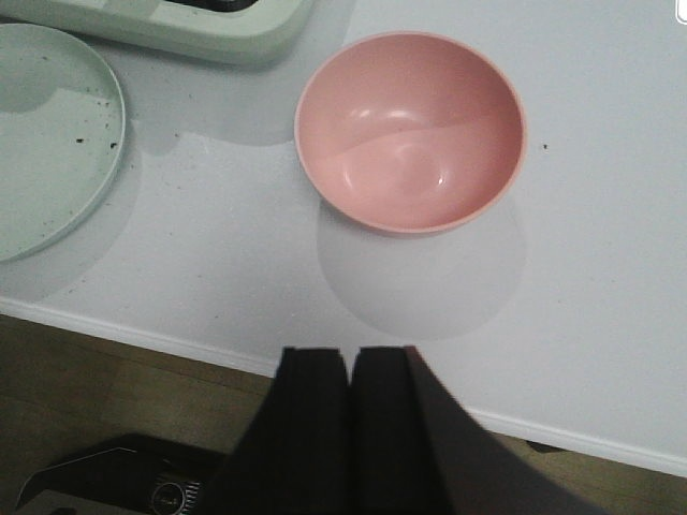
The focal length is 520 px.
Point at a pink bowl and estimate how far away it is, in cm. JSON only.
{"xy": [411, 122], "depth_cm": 35.9}
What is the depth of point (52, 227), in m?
0.348
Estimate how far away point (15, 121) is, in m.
0.376
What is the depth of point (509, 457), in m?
0.073
